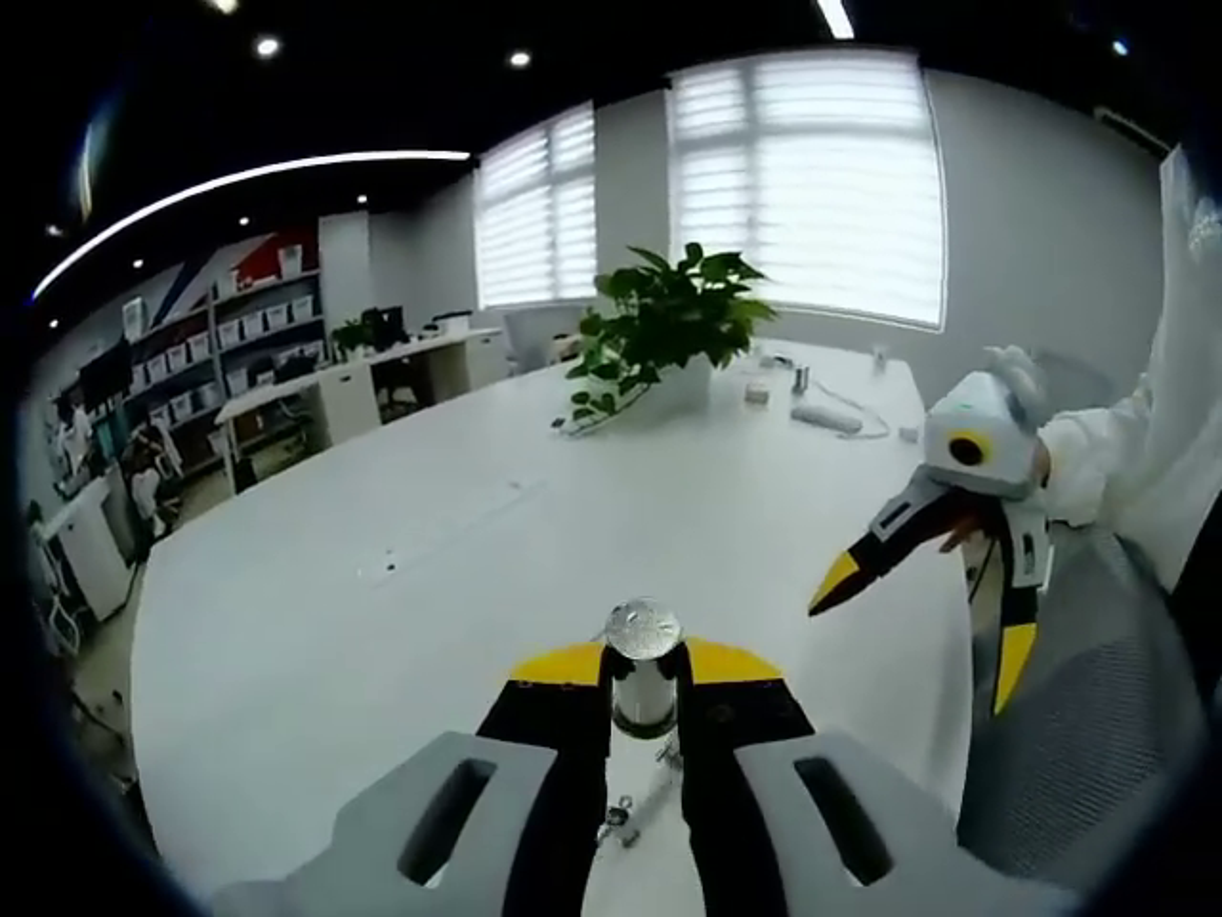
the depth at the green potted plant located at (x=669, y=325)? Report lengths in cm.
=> The green potted plant located at (x=669, y=325) lies at roughly 76.1 cm from the camera.
